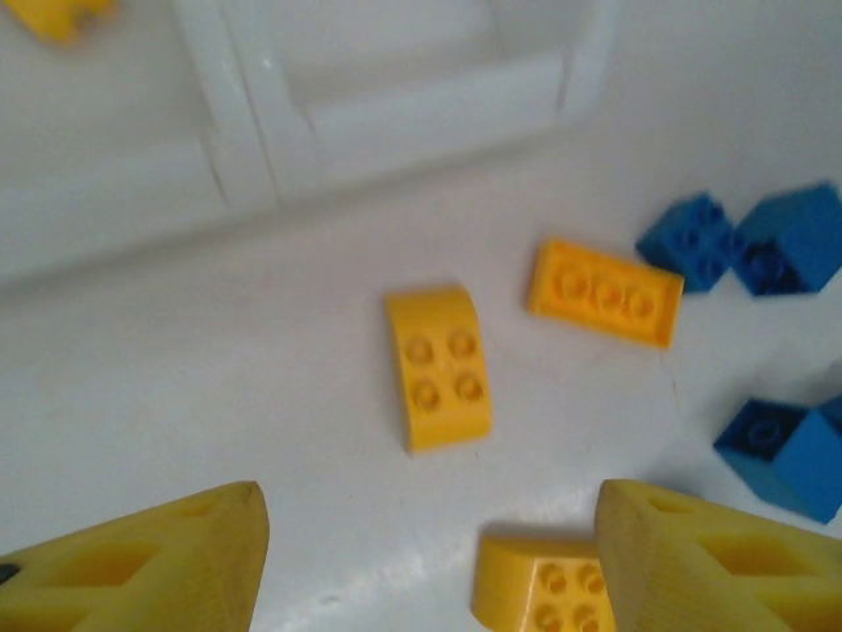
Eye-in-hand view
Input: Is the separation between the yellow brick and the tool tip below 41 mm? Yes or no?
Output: No.
